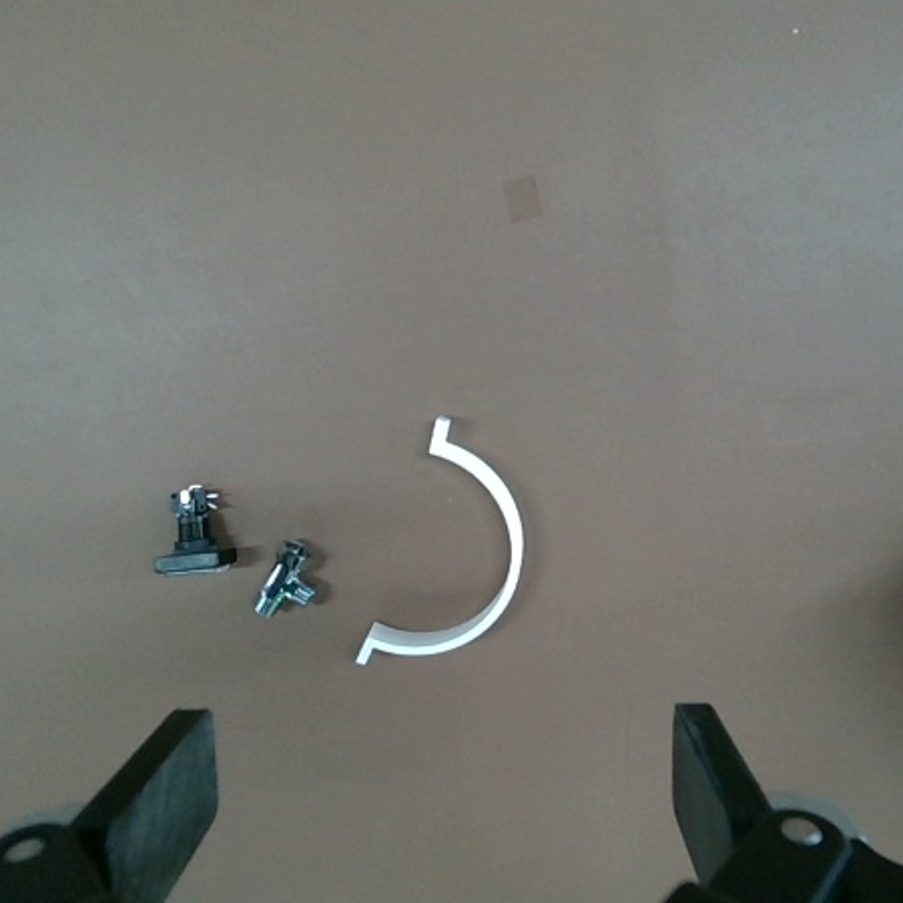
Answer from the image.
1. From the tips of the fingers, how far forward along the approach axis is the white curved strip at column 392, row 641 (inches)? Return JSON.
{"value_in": 15.7}
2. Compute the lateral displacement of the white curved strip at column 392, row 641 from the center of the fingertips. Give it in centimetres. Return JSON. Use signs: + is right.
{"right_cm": -6.8}
